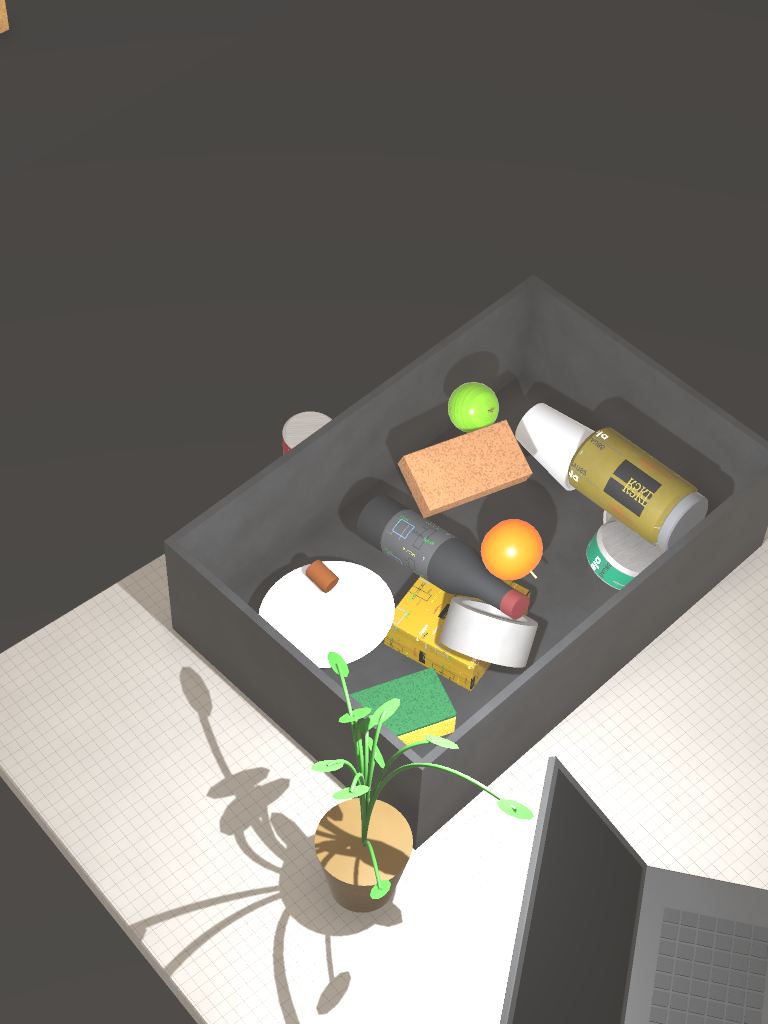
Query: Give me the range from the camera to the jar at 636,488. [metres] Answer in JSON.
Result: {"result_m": 2.24}
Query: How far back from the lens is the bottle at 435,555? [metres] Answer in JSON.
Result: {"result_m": 2.22}
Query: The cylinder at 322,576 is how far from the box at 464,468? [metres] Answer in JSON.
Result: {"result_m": 0.21}
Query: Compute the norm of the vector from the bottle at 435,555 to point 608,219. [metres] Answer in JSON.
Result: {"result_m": 1.86}
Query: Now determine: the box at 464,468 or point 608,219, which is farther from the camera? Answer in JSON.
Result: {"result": "point 608,219"}
